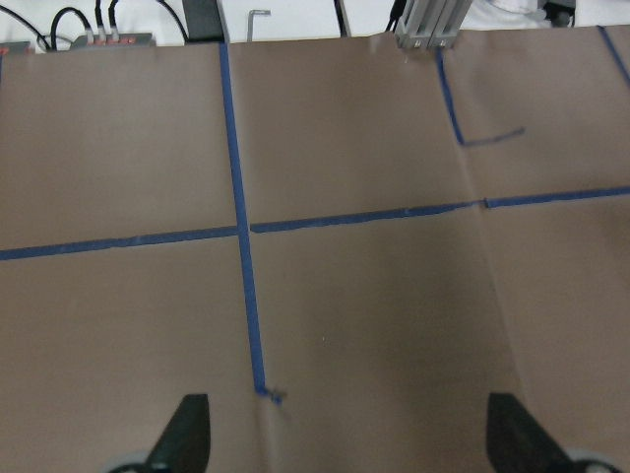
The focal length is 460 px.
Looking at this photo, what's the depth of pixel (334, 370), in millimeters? 413 millimeters.
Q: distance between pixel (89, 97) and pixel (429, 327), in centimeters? 42.1 centimeters.
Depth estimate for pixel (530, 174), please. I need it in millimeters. 500 millimeters.
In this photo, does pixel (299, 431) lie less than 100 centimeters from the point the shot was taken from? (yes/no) Yes.
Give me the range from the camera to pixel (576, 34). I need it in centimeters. 57.7 centimeters.
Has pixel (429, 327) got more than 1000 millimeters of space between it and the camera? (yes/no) No.
